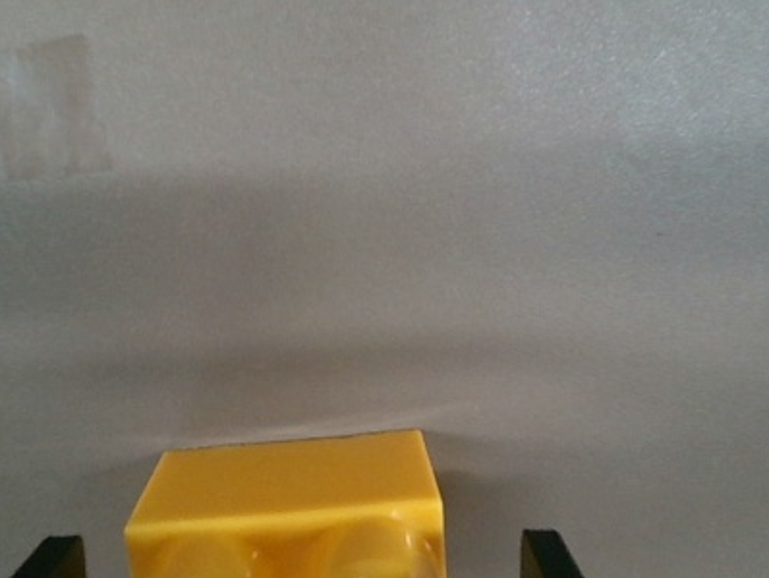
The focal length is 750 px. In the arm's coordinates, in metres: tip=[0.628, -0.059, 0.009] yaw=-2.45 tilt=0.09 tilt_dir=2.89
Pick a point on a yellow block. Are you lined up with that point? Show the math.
Yellow block: pixel (290, 577)
Going straight down, the gripper lands at: (306, 548)
Gap right in the picture ≈ -0.002 m
Gap up in the picture ≈ 0.003 m
Picture right, in the arm's axes = (cos(yaw), sin(yaw)) = (cos(-2.45), sin(-2.45)) = (-0.770, -0.638)
Picture up, in the arm's axes = (-sin(yaw), cos(yaw)) = (0.638, -0.770)
Move = gap right · picture right + gap up · picture up = -0.002 · (-0.770, -0.638) + 0.003 · (0.638, -0.770) = (0.003, -0.001) m
Goal = tip + move = (0.628, -0.059) + (0.003, -0.001) = (0.631, -0.060) m
Distance to move = √(0.003² + (-0.001)²) = 0.003 m
Lined up (within 0.02 m)? 0.003 < 0.02, so yes
